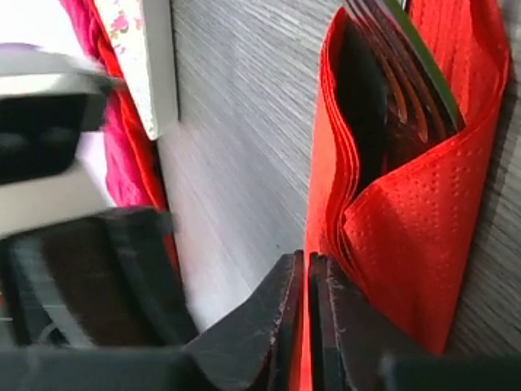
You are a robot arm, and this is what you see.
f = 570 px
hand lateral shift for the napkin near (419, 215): right 2.1 centimetres
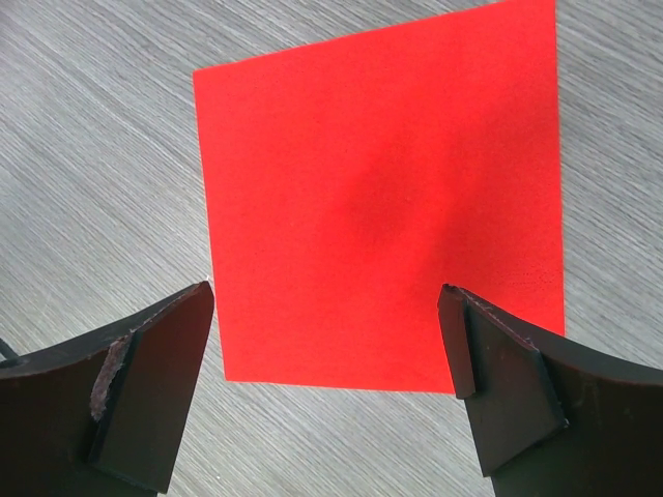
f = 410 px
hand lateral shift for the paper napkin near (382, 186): right 3.0 centimetres
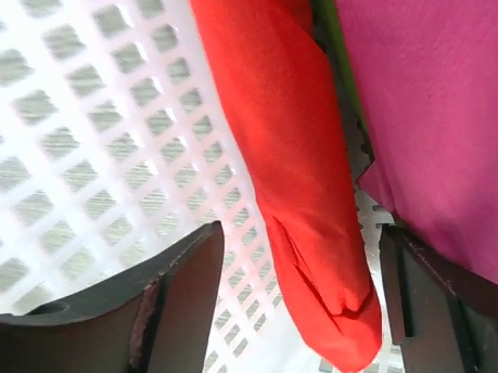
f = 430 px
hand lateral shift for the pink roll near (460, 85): right 3.6 centimetres
